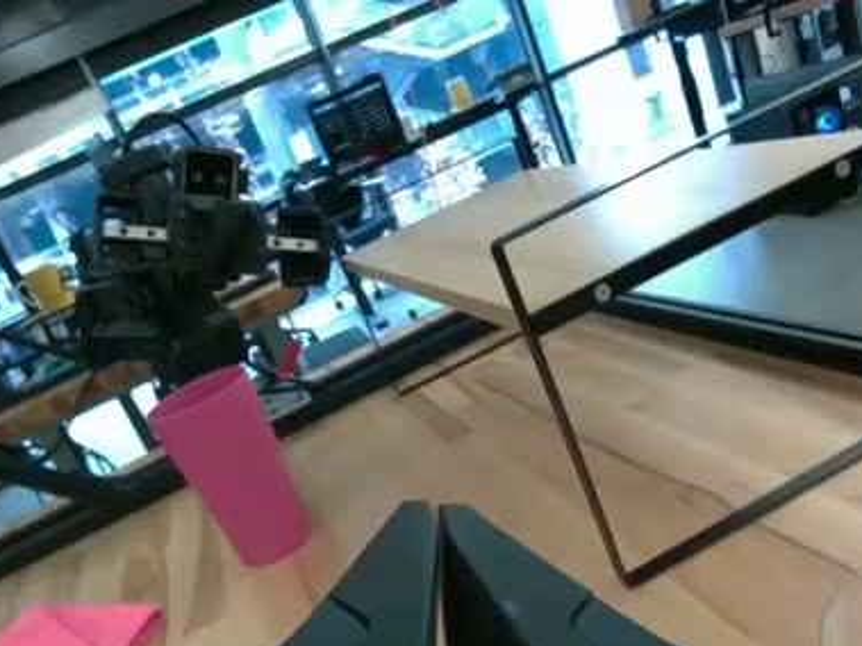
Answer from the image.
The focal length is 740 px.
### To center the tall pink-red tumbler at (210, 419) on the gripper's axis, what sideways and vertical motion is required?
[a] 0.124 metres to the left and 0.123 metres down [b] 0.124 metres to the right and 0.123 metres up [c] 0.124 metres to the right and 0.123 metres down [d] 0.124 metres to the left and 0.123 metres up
[a]

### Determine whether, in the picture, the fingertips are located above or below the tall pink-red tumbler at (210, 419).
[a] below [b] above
[a]

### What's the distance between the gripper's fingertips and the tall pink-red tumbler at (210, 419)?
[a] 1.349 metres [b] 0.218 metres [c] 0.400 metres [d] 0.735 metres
[c]

